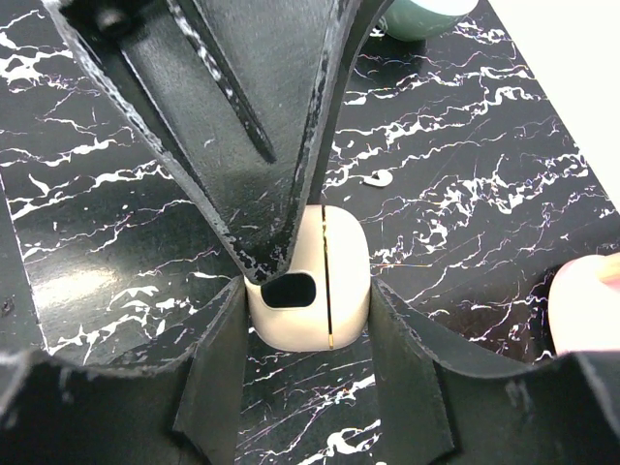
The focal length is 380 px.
What's the distance to the point at (471, 266) from the camera position?
A. 23.9 cm
B. 13.3 cm
C. 42.9 cm
D. 7.4 cm
C.
Please tell me whether the point at (6, 218) or the point at (181, 50) is farther from the camera.
A. the point at (181, 50)
B. the point at (6, 218)
B.
I want to know how far the point at (389, 252) is from the camera.
A. 75.0 cm
B. 40.1 cm
B.
What's the distance to the point at (77, 34) from the camera position?
A. 8.0 cm
B. 16.9 cm
A.
Find the depth of the point at (403, 446).
A. 8.7 cm
B. 4.3 cm
C. 17.4 cm
A.
